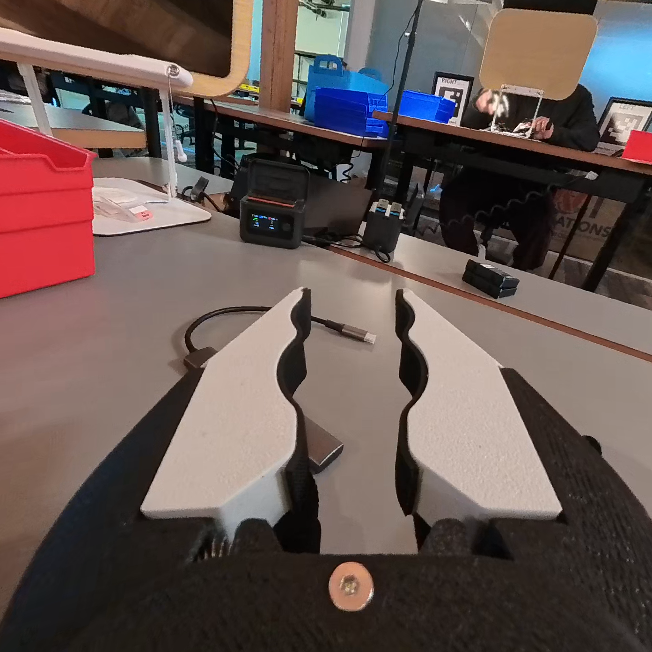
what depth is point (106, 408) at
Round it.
9 inches.
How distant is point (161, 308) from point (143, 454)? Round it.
10 inches.
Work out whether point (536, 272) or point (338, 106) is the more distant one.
Point (536, 272).
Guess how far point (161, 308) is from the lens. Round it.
13 inches.
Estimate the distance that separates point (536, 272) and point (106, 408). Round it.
117 inches.
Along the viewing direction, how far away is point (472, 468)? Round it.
3 inches.
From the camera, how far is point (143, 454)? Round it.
3 inches.
